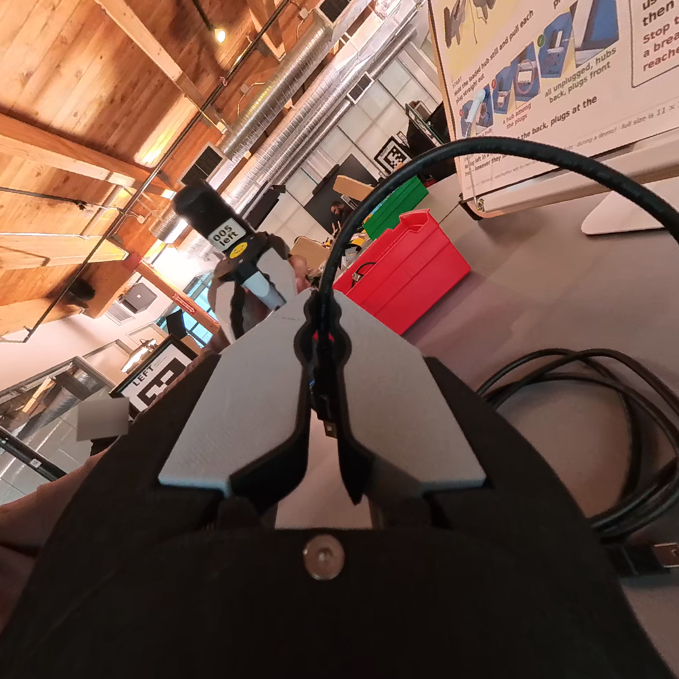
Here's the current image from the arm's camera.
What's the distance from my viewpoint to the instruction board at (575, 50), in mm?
Roughly 196 millimetres.
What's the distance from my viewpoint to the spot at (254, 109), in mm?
Roughly 4132 millimetres.
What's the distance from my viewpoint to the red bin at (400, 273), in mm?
Roughly 460 millimetres.
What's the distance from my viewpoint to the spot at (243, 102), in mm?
Roughly 4451 millimetres.
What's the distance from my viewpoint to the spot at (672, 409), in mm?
Roughly 173 millimetres.
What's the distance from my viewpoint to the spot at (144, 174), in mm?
Roughly 4067 millimetres.
